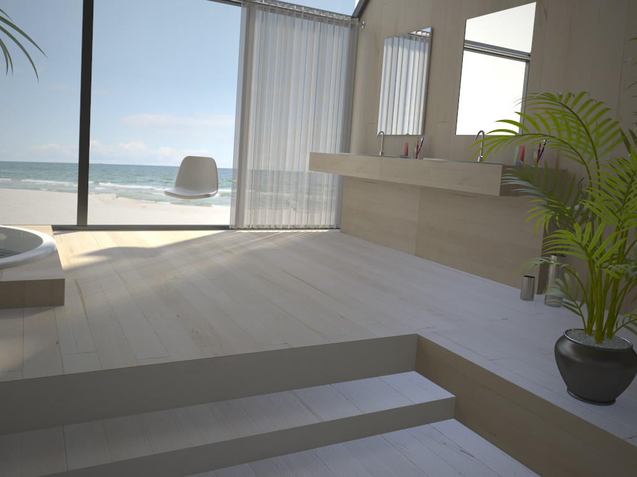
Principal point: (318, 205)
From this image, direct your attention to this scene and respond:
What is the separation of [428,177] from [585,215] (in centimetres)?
182

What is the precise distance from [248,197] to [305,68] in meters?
1.32

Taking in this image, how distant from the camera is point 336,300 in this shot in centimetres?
292

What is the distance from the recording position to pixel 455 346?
2320 millimetres

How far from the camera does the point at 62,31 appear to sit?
44.0 ft

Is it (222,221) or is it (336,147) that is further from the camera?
(222,221)

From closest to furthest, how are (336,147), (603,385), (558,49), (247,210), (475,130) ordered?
(603,385), (558,49), (475,130), (247,210), (336,147)

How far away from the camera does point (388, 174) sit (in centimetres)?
409

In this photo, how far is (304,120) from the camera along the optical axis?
17.3 ft

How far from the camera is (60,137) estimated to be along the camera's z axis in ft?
44.8

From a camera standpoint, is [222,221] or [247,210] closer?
[247,210]

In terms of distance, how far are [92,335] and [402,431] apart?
1.26m

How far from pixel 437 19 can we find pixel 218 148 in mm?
11231

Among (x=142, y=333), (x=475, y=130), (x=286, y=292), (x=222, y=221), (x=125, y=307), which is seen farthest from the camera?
(x=222, y=221)

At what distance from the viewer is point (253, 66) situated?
16.4 ft

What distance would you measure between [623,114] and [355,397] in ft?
7.13

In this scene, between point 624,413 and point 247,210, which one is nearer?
point 624,413

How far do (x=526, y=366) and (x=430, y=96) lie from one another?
281 centimetres

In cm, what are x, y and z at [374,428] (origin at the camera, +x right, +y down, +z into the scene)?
(21, 83, 205)

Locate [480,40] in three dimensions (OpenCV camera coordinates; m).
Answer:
(1.18, -1.20, 4.02)

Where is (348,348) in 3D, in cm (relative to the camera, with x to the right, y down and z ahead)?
(13, 59, 228)

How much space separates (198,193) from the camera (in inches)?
177

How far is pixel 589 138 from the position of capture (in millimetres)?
1777
